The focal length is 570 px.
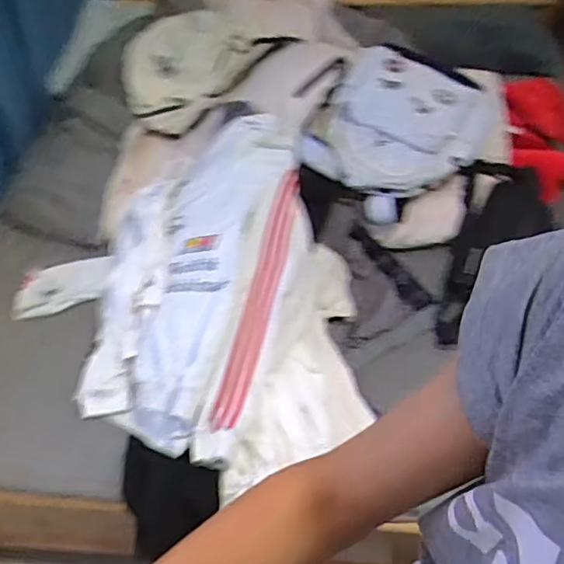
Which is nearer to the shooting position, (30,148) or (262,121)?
(262,121)

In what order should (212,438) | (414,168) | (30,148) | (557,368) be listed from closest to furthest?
(557,368) < (212,438) < (414,168) < (30,148)

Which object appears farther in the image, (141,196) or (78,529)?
(141,196)

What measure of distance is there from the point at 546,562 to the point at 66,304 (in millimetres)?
1307

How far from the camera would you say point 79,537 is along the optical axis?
3.993 feet

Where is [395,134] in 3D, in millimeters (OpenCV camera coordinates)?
(269, -350, 1347)

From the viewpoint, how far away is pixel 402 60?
1400mm

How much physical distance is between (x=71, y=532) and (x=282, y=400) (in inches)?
21.88

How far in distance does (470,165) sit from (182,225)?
2.304ft

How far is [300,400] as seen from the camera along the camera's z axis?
1087mm

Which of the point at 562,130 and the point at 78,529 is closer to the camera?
the point at 78,529

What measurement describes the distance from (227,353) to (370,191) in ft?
1.785

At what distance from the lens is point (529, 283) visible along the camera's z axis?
0.295 meters

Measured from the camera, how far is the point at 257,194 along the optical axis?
1307 mm

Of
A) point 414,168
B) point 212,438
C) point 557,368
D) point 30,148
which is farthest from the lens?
point 30,148

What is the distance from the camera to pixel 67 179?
4.827 ft

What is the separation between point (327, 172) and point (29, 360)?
2.704 ft

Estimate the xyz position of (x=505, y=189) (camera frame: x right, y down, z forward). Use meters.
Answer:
(0.552, -0.228, 1.408)

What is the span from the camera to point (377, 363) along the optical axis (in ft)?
4.033

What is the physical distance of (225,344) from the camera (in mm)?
1040

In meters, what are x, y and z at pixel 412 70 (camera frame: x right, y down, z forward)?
(0.321, -0.522, 1.403)

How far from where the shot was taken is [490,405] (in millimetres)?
311

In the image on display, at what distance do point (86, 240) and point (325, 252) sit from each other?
65.0 cm
